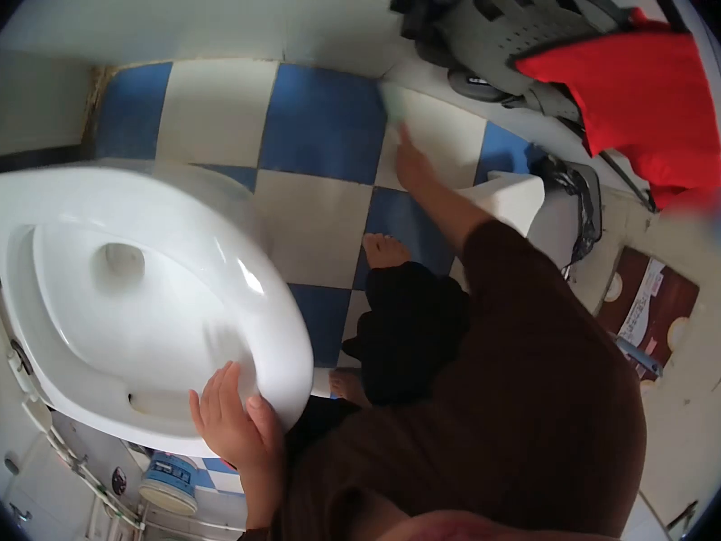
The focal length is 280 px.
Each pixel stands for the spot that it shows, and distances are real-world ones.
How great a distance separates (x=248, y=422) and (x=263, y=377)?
0.190ft

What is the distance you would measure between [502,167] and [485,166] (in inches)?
2.17

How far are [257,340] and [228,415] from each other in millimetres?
102

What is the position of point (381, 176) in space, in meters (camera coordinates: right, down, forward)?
(0.046, -0.201, 0.573)

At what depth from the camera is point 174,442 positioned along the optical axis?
0.270 meters

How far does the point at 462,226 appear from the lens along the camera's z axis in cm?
38.1

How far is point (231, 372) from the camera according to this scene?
0.870ft

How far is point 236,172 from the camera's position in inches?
19.63

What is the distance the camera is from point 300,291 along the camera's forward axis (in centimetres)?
62.7

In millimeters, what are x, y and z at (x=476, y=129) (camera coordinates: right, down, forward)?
(279, -335, 563)

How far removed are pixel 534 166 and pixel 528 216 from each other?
25.4 cm

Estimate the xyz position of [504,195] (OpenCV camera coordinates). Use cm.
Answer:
(27.6, -14.1, 46.6)

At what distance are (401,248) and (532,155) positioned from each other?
0.463m

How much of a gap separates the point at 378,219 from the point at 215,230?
0.464m

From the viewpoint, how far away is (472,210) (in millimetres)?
380

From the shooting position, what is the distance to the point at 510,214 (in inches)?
18.61

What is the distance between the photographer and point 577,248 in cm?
58.2

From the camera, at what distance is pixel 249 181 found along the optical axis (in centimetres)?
52.0
